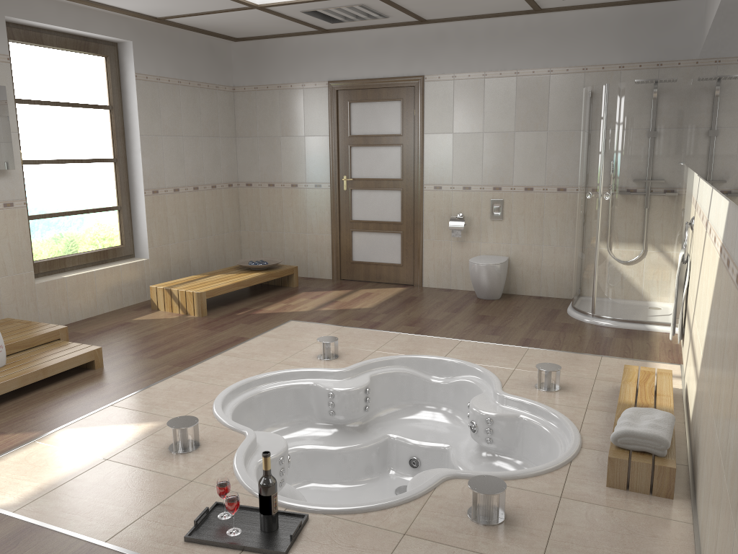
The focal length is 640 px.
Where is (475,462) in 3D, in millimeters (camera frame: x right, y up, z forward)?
(625, -1087, 3757)

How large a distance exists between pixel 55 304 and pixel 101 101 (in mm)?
1901

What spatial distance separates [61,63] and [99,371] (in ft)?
9.23

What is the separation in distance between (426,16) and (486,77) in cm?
80

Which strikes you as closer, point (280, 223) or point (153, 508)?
point (153, 508)

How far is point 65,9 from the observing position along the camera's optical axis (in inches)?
203

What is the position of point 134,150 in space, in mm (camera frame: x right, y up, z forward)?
(-2222, 1198, 6054)

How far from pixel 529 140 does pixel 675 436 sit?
11.5 ft

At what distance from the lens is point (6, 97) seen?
4.67m

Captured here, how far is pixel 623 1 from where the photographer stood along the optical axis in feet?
17.3

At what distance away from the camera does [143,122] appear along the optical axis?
19.8 feet

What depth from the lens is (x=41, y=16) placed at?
4.98 metres

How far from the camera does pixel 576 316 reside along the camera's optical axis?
540 centimetres

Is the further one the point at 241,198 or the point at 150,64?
the point at 241,198

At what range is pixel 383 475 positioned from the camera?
161 inches

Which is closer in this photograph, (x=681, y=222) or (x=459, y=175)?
(x=681, y=222)

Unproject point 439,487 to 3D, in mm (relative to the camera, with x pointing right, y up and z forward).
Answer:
(300, -899, 2727)

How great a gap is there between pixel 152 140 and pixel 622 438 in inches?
199

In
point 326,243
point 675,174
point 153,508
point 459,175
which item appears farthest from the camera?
point 326,243

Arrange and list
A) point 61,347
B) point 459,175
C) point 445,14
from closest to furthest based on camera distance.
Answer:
point 61,347
point 445,14
point 459,175

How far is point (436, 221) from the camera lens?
653 centimetres

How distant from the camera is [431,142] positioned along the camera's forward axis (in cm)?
640

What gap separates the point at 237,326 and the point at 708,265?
11.7ft
